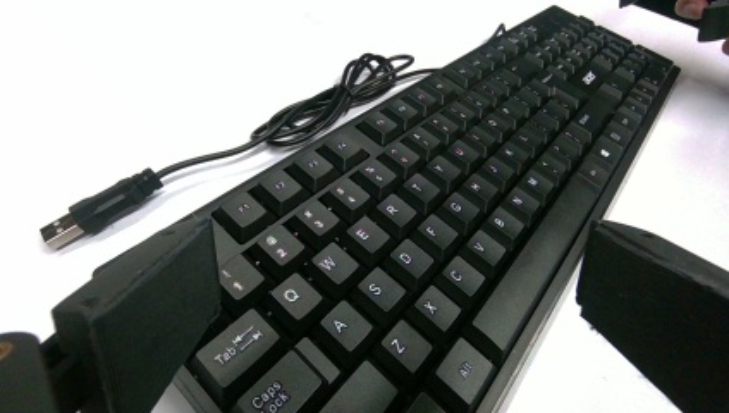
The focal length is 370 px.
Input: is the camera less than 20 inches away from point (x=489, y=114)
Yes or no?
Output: yes
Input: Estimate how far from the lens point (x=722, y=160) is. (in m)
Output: 0.265 metres
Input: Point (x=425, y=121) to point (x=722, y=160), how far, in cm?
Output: 23.1 centimetres
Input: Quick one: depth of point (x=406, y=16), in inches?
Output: 13.2 inches
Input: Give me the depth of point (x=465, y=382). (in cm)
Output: 12.0 centimetres
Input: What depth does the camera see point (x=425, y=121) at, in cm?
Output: 20.5 centimetres
